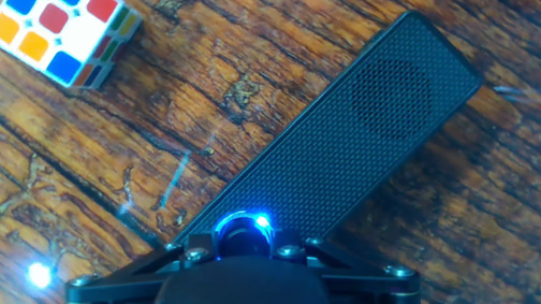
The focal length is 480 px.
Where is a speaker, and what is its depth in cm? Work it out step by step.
Position in the image: (381, 110)
Opposite edges: (293, 121), (366, 196)
Span in the image = sqrt((366 - 293)^2 + (196 - 121)^2) = 105 px
True span: about 5.8 cm
Depth = focal length * true span / span in the image = 480 * 5.8 / 105 = 26.5 cm
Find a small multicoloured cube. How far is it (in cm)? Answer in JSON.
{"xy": [63, 25], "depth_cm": 26.4}
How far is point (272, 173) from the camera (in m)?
0.272
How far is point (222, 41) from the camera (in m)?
0.322
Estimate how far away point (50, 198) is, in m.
0.323
